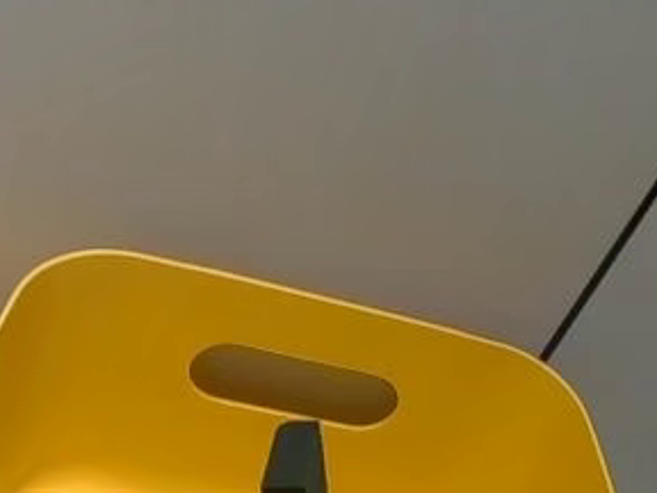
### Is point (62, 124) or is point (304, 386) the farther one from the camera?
Point (304, 386)

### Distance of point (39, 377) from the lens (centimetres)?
Roughly 32.2 centimeters

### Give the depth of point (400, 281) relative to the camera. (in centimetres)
Roughly 32.9 centimeters

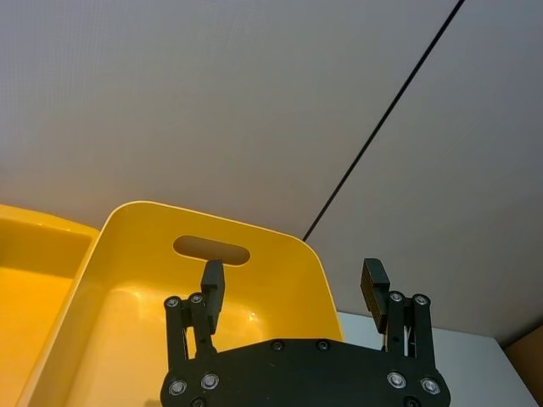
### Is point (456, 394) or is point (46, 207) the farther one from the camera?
Point (456, 394)

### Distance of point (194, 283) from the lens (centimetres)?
Roughly 36.9 centimeters

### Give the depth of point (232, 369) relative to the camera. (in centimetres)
Roughly 11.3 centimeters

